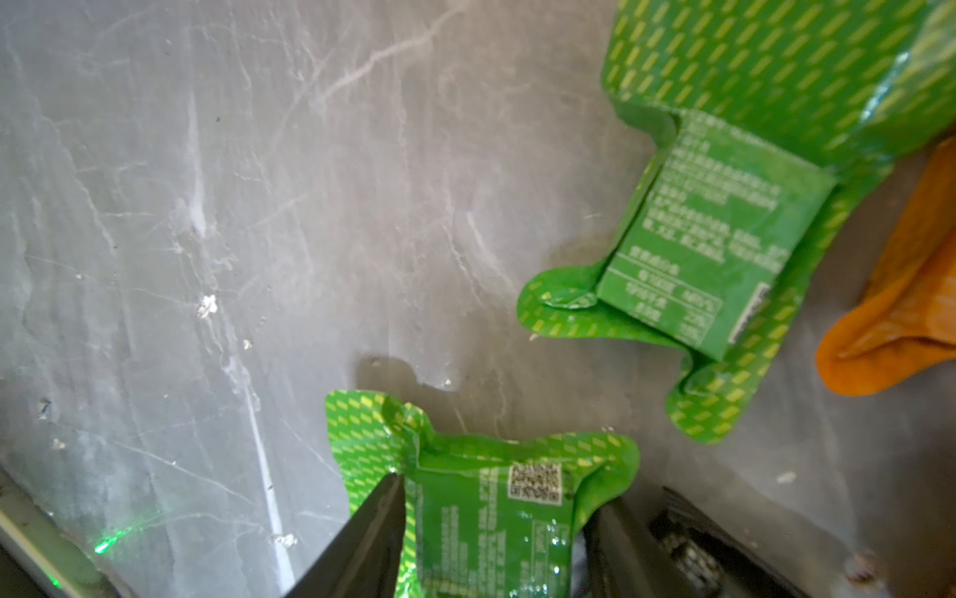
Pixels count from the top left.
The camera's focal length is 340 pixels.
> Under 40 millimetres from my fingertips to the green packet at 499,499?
yes
